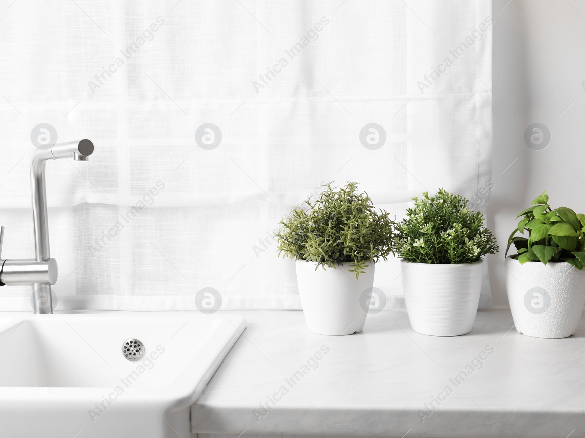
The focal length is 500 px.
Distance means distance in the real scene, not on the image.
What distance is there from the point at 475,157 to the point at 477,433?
63cm

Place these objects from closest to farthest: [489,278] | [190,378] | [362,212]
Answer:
1. [190,378]
2. [362,212]
3. [489,278]

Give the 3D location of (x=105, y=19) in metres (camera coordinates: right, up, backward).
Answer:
(-0.43, 0.46, -1.13)

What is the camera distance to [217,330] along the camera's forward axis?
937 mm

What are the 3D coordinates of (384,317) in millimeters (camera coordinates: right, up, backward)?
(196, -211, -1058)

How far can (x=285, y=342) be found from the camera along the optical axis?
2.99ft

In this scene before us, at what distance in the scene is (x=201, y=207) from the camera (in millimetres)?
1154

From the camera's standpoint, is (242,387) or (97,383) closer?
(242,387)

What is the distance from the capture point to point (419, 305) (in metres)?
0.93

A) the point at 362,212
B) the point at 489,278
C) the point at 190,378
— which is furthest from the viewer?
the point at 489,278

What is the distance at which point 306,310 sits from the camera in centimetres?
96

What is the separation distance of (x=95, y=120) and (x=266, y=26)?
0.44m

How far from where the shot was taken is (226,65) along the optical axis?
1115mm

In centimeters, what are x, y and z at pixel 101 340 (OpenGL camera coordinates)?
(-40, -25, -103)

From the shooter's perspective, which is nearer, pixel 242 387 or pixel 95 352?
pixel 242 387

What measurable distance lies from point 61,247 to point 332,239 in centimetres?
67

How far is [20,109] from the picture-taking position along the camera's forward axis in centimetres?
115

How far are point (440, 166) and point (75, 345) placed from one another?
86 cm

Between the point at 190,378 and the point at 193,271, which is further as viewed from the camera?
the point at 193,271

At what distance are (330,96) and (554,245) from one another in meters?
0.54

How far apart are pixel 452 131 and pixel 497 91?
0.47ft

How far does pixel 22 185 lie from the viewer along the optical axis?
3.83 ft

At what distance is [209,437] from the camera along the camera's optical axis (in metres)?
0.66
